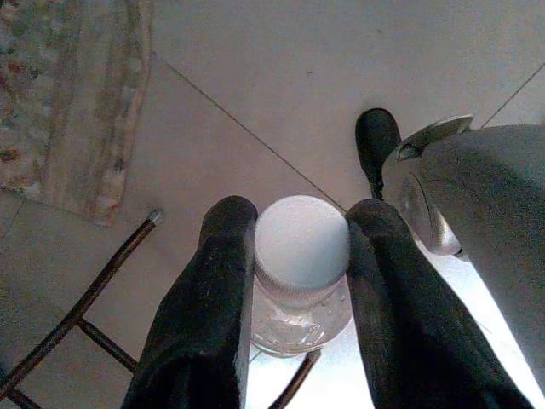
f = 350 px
Q1. am i right that the pale tiled floor at 341,77 is further from camera than the white screw cap at 302,242
A1. yes

Q2. Distance of the point at 282,167 from the lens? (Unit: meters) Round it.
A2. 0.64 m

Q3. Give me the range from the camera to the patterned rug at 68,93. (Unit: meters) Round it.
A3. 0.66 m

Q4. How far away from the viewer does the point at 160,174 sit? (Unit: meters) Round it.
A4. 0.68 m

Q5. Between the pale tiled floor at 341,77 and the patterned rug at 68,93, what's the distance? (Unit: meters) Round it.
A5. 0.51 m

Q6. Give the depth of the point at 136,233 relative to the camera. (Unit: meters) Round it.
A6. 0.65 m

Q7. Not the pixel distance, the real one: how far is the white screw cap at 302,242 from the point at 282,167? (Unit: meters) Round it.
A7. 0.56 m

